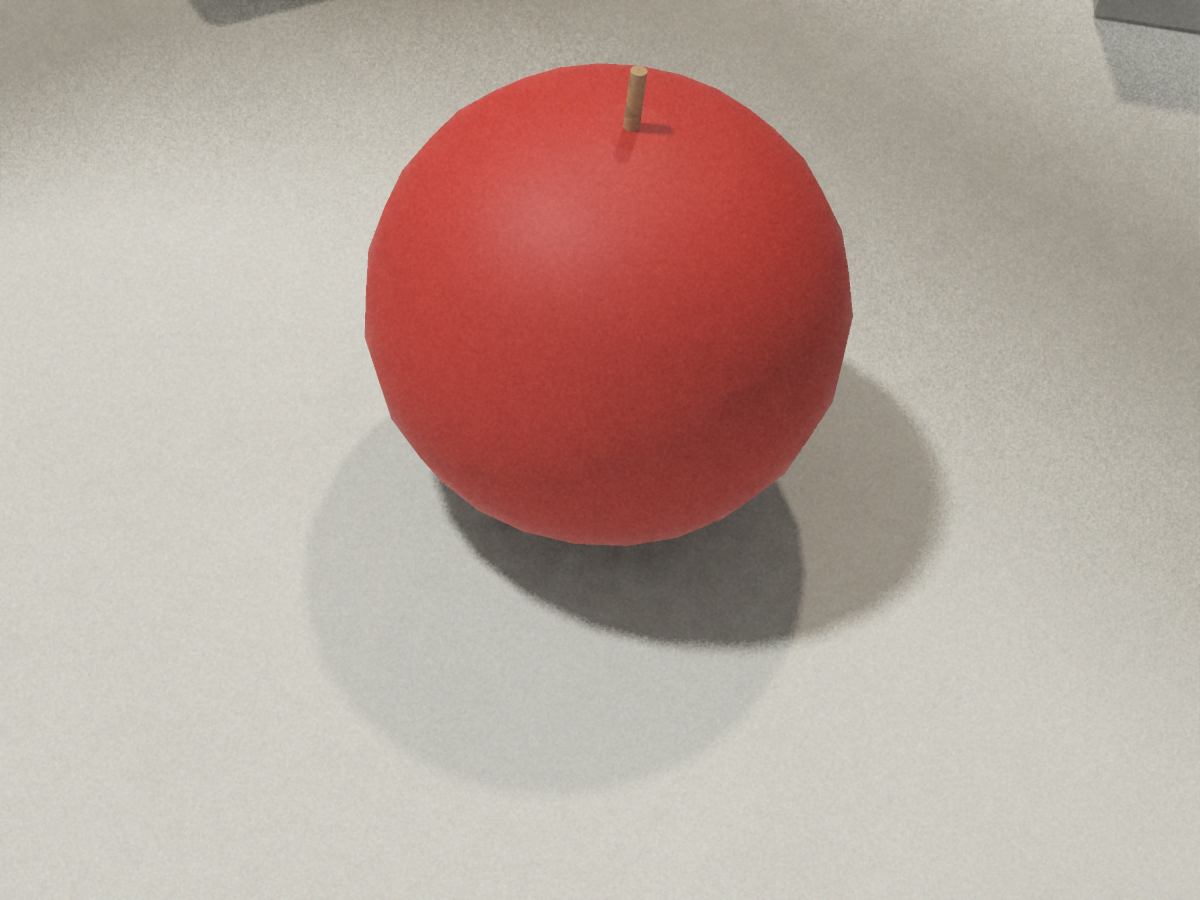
Depth estimate for the spot at pixel [641, 578], please. Tell me briefly.
Estimated at 36.8 cm.

From the camera, how far is the spot at pixel [647, 250]? Tell me briefly.
Estimated at 32.4 cm.

Which is farther from the spot the photo was taken from, the spot at pixel [476, 109] or the spot at pixel [921, 248]? Tell me briefly.
The spot at pixel [921, 248], by depth.

Tell me the distance from the camera to the spot at pixel [561, 213]. Tell me briefly.
Looks like 32.6 cm.

